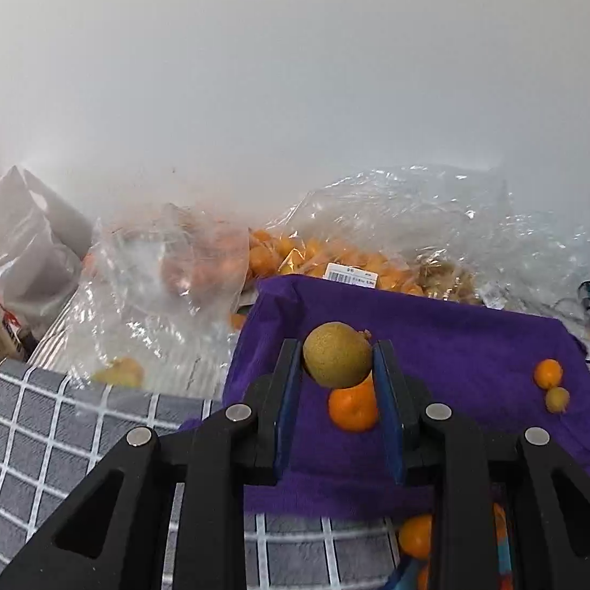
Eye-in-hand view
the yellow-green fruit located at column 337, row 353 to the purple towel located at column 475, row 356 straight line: 26 centimetres.
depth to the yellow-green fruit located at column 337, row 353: 11 centimetres.
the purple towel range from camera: 32 centimetres.
